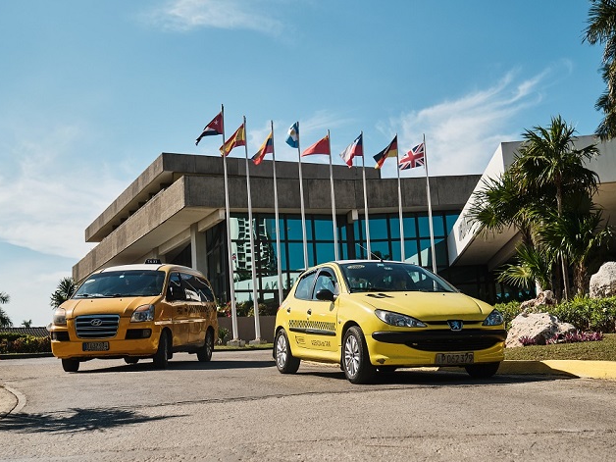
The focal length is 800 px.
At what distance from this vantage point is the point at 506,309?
19.7m

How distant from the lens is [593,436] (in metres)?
5.43

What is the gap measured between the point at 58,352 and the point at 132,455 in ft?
31.4

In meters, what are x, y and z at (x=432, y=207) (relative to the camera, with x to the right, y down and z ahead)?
(6.50, -1.23, 42.00)

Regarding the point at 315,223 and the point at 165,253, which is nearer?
the point at 315,223

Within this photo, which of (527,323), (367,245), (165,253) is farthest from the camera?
(165,253)

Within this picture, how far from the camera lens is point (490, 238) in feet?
109

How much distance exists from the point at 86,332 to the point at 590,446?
10.6m

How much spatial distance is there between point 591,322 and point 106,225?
49499 millimetres

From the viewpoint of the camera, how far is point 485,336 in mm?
9748

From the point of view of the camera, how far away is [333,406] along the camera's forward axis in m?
7.49

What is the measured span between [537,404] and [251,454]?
3.11 meters

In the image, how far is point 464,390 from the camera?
8454 millimetres

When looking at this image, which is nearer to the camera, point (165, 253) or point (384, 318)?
point (384, 318)

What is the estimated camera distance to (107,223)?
59.4 meters

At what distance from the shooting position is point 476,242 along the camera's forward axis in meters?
33.8

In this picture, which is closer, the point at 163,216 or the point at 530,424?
the point at 530,424

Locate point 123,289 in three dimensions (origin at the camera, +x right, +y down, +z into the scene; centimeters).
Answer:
(-349, 111, 1506)

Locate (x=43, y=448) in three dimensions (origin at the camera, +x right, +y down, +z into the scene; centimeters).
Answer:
(-192, 158, 579)

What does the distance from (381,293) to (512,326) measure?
5.18 metres

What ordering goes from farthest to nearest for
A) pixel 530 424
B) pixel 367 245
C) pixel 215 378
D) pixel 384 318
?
pixel 367 245 > pixel 215 378 > pixel 384 318 > pixel 530 424

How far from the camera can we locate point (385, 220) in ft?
140

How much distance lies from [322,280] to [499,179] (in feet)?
43.4
